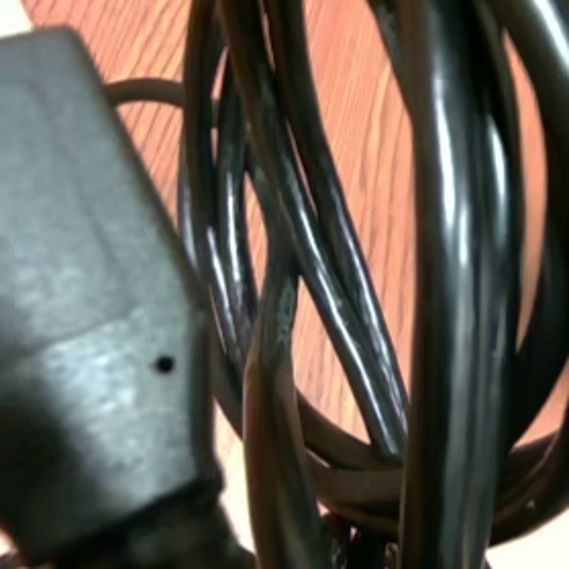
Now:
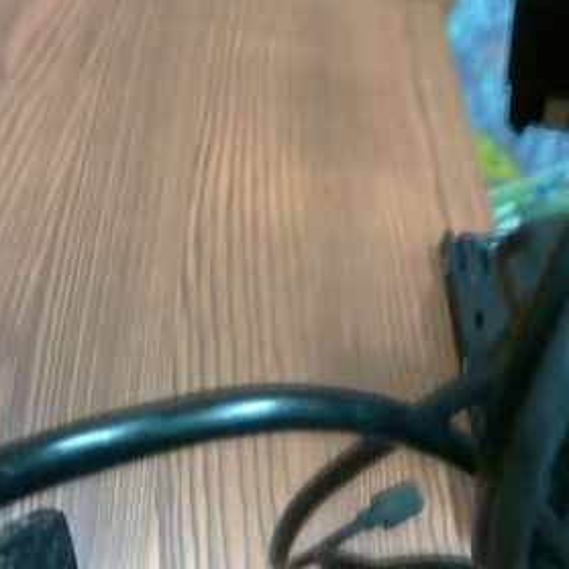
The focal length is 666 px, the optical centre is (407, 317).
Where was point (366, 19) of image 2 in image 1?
out of view
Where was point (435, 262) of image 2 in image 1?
out of view
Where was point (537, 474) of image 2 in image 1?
on the gripper
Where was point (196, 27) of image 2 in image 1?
out of view
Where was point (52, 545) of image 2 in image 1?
on the gripper
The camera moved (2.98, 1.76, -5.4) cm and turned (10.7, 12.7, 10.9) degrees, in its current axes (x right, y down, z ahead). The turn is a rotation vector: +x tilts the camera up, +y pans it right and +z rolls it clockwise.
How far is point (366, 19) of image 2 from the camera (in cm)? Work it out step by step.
Same point in image 1: out of view, so can't triangulate
Depth by eye ≈ 75.3 cm
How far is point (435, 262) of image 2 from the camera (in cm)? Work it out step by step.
Same point in image 1: out of view, so can't triangulate
Depth by eye ≈ 55.7 cm
